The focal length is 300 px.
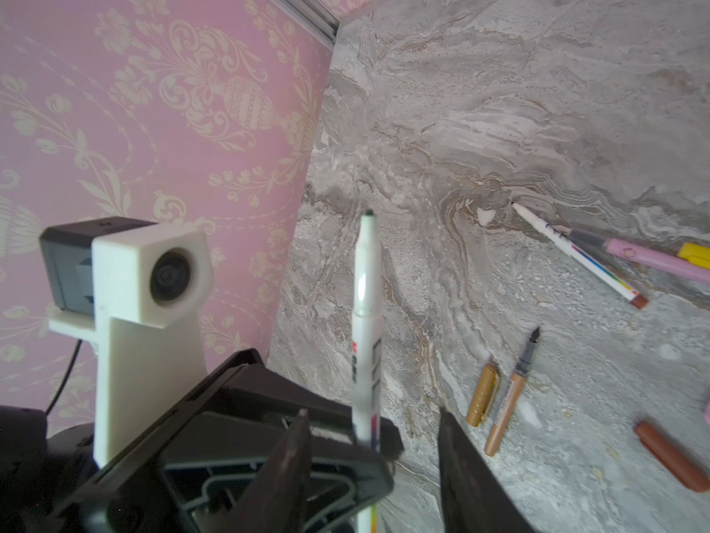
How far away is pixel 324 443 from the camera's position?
111mm

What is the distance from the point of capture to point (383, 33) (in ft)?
1.55

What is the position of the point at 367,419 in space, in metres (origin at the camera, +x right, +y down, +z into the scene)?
(0.005, 0.051, 0.107)

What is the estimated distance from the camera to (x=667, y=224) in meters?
0.21

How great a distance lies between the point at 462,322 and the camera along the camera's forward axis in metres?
0.32

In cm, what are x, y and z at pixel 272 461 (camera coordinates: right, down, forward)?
(-2.0, 4.4, 7.5)

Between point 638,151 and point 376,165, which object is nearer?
point 638,151

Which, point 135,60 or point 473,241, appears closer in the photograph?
point 473,241

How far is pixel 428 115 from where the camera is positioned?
388 millimetres

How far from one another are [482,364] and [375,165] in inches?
11.70

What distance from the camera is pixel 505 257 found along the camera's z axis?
29.5 cm

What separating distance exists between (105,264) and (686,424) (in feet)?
1.11

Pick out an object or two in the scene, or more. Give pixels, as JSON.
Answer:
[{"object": "white pen", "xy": [367, 276]}]

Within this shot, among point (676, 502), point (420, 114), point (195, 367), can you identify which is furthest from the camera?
point (420, 114)

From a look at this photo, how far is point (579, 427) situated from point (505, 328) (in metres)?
0.09

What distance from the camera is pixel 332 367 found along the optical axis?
1.531 ft

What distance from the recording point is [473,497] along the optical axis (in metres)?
0.06

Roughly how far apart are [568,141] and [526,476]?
287 mm
